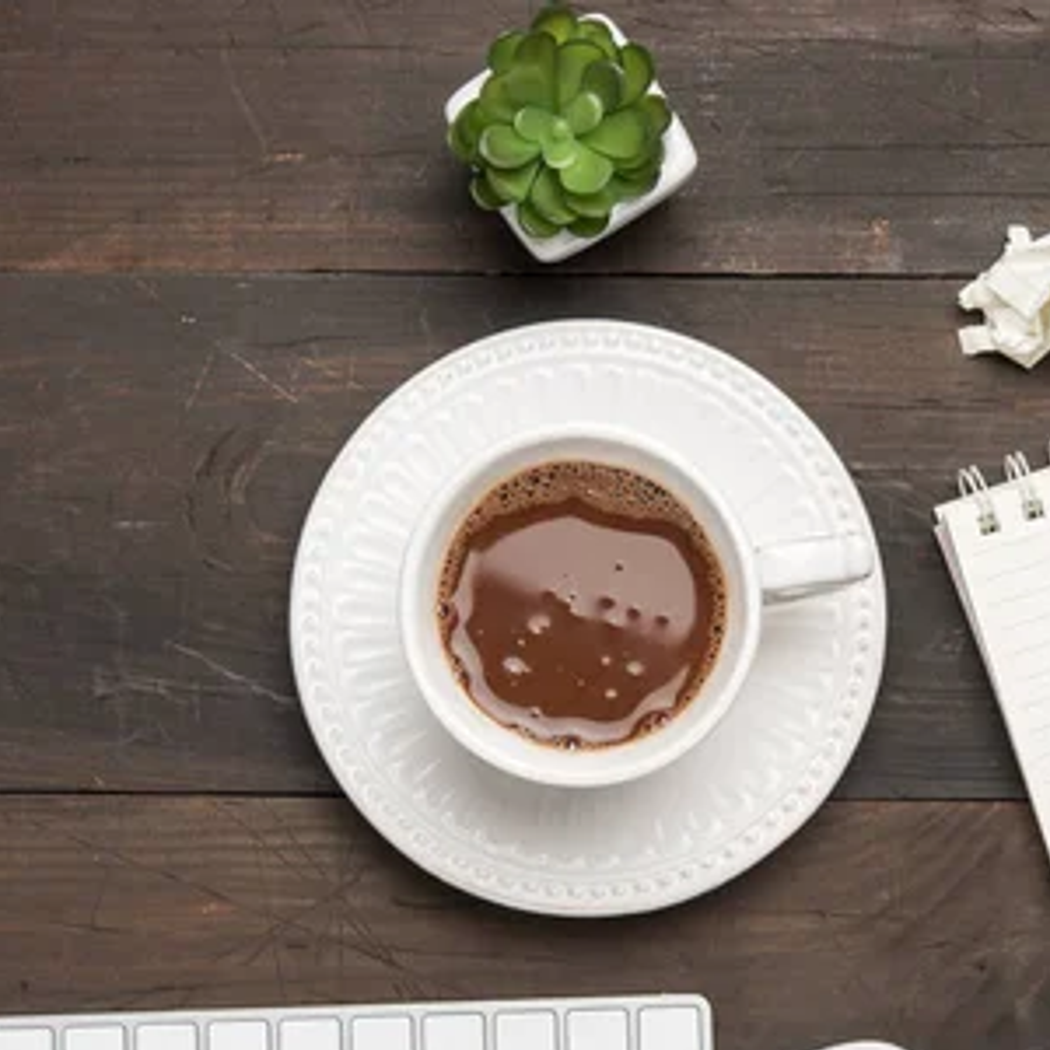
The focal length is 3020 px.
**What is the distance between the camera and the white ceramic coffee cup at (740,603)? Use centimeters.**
The depth is 76.2 cm.

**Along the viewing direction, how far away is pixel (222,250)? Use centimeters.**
Depth: 82.6 cm.

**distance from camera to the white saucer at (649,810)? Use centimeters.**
It's about 79.8 cm away.

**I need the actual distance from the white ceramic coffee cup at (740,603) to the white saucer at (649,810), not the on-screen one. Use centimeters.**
roughly 6.9 cm

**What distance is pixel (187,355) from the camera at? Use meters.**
Depth: 0.825 m.

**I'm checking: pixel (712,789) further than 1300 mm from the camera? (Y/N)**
N

